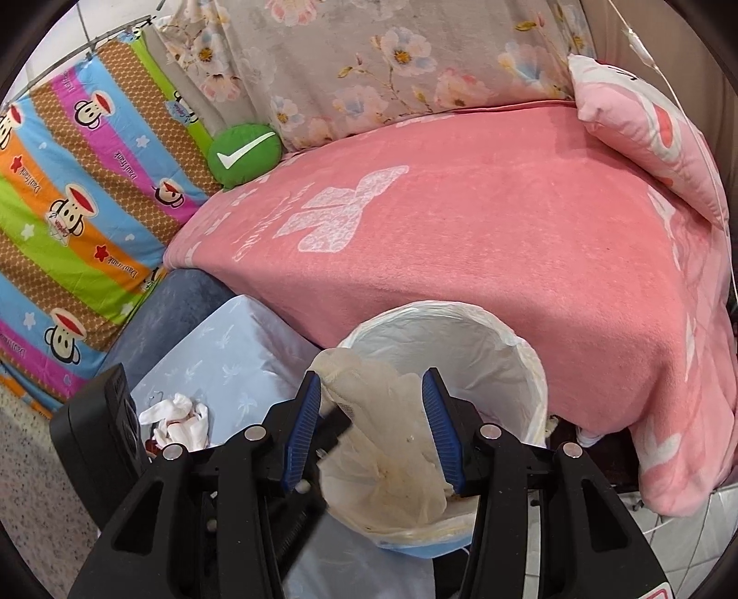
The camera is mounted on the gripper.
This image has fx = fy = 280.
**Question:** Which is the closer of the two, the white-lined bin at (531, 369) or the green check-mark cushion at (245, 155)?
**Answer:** white-lined bin

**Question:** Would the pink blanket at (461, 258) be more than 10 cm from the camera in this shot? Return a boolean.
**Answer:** True

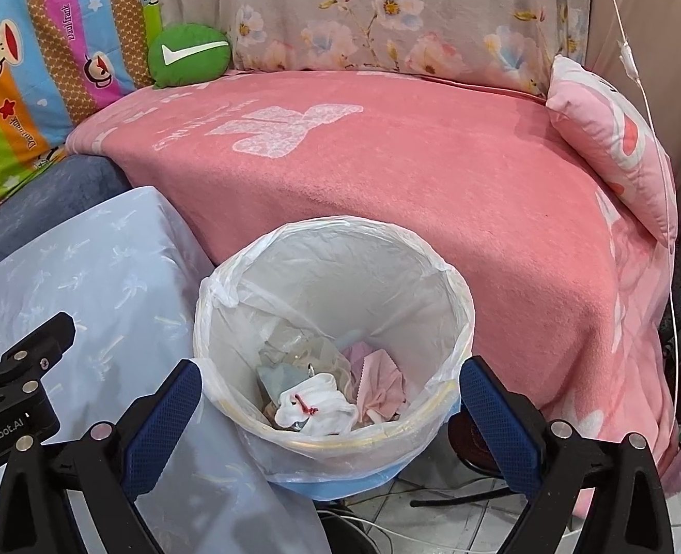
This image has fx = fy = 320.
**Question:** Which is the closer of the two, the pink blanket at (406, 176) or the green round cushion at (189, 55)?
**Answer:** pink blanket

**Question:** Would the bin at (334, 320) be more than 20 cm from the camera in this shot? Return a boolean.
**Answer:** True

